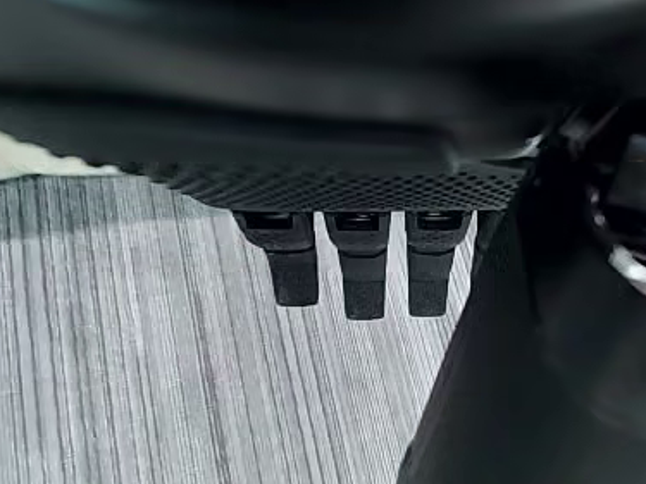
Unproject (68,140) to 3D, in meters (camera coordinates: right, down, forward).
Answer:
(-0.030, -0.012, 0.071)

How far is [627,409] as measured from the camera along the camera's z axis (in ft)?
0.178

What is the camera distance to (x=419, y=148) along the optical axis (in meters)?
0.062

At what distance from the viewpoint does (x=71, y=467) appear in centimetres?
58.2

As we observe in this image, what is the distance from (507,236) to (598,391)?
0.022m

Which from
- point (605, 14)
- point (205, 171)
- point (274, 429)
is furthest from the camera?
point (274, 429)

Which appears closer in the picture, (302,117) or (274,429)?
(302,117)

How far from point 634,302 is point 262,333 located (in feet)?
1.932

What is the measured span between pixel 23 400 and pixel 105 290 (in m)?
0.136

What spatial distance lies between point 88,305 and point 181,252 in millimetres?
112

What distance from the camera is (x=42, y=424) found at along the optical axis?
599 millimetres

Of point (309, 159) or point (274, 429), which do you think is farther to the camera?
point (274, 429)

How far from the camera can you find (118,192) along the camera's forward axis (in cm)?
68.4

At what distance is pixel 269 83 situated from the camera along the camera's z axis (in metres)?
0.057

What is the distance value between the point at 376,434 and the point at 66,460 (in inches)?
12.46

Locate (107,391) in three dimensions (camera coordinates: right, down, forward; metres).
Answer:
(-0.225, 0.162, 0.608)

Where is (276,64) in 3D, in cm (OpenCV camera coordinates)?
(-0.4, -1.8, 5.5)

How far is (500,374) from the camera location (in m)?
0.066

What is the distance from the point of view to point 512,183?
0.074m

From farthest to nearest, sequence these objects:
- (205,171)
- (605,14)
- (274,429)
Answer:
(274,429) > (205,171) > (605,14)

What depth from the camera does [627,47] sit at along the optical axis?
0.157ft

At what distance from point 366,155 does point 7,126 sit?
0.141 ft

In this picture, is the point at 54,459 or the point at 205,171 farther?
the point at 54,459
